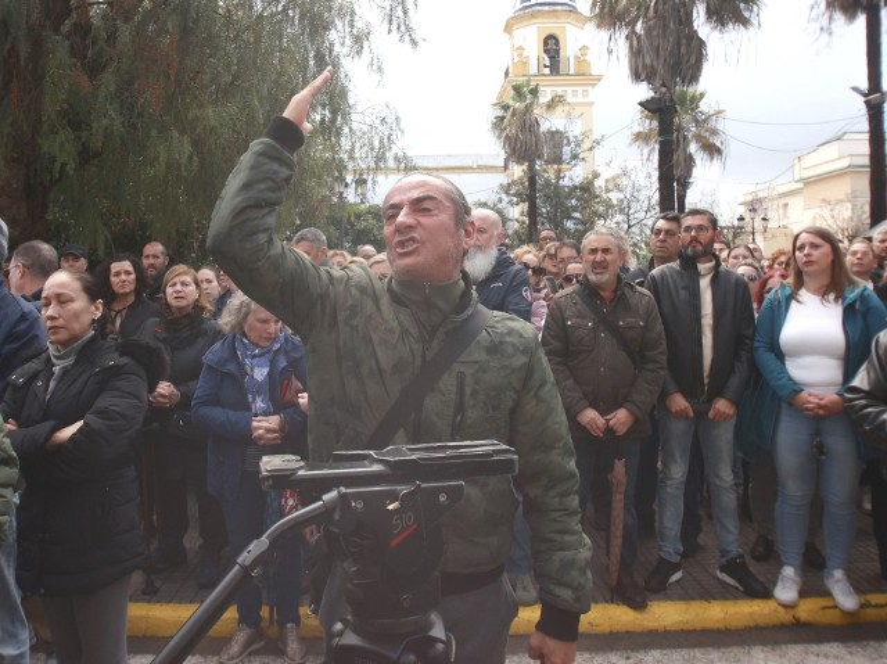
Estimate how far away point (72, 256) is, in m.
6.273
